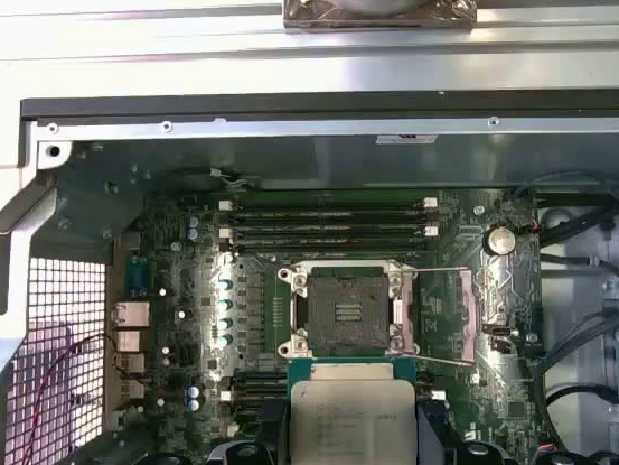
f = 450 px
what is distance of the spot at x=152, y=335 to the camera
(in centimeters) A rough figure will do.
32 centimetres

What's the z-distance of the spot at x=24, y=350 from the camera in centimeters? A rough figure will do.
22 centimetres

At what distance from the camera does the spot at x=373, y=175 appear in centimeters? A rough figure will do.
31 centimetres

Depth reading at the spot at x=357, y=232 in centimeters? A rough figure will do.
33 centimetres

